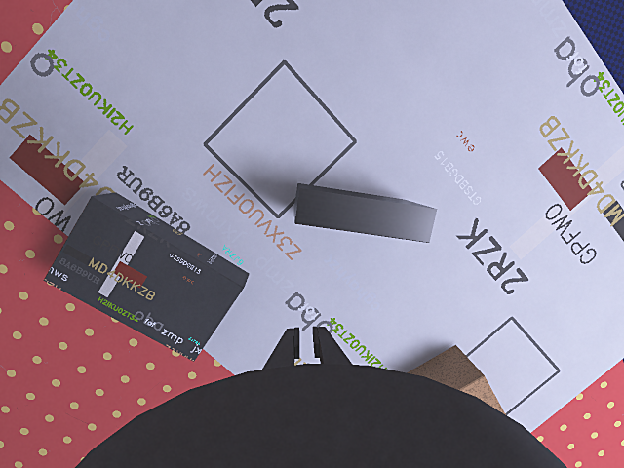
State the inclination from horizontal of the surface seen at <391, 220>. 0°
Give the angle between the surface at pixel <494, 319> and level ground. 0°
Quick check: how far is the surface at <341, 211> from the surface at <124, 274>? 176 mm
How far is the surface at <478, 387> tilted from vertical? 89°
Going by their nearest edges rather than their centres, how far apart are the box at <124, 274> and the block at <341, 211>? 71 mm
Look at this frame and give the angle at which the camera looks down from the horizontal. 78°
